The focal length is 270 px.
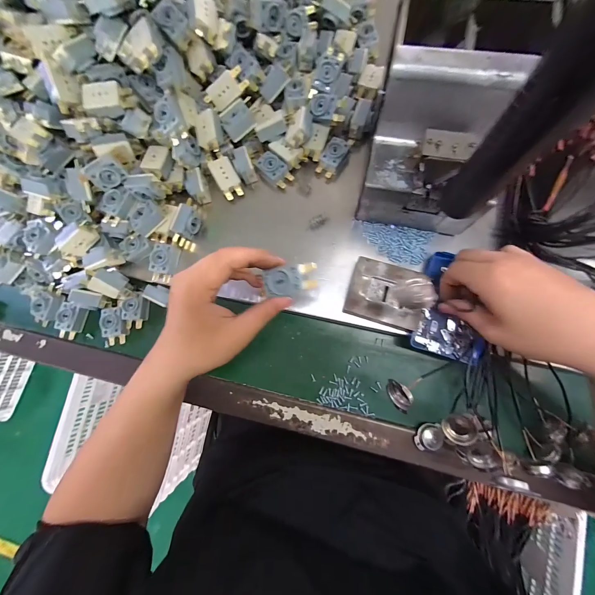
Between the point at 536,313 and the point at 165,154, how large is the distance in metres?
0.42

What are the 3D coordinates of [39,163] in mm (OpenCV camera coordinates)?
(-327, -170, 339)

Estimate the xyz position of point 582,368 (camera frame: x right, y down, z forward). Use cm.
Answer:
(20.5, 5.1, 19.3)

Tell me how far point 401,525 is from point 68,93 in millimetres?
581

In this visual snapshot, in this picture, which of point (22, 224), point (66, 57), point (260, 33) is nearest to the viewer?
point (66, 57)

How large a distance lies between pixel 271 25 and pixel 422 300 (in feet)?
1.22

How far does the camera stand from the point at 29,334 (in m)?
0.38

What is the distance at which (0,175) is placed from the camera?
1.126ft

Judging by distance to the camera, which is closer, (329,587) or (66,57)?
(329,587)

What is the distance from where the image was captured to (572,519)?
660mm

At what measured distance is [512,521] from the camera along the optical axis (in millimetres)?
662

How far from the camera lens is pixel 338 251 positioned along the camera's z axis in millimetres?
335

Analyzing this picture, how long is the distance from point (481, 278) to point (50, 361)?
541mm

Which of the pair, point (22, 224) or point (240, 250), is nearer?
point (240, 250)

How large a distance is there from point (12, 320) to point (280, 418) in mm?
409

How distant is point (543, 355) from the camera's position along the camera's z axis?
20.8 cm

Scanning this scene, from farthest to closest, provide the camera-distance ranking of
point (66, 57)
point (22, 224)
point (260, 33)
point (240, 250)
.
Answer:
1. point (22, 224)
2. point (260, 33)
3. point (66, 57)
4. point (240, 250)

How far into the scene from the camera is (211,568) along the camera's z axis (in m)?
0.22

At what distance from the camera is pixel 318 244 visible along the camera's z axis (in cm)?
33.9

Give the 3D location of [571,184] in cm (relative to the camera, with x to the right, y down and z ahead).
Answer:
(32.0, -13.2, 31.2)

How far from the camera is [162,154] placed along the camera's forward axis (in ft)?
1.09

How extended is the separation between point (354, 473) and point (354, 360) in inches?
5.04

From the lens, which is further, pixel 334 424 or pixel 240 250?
pixel 334 424
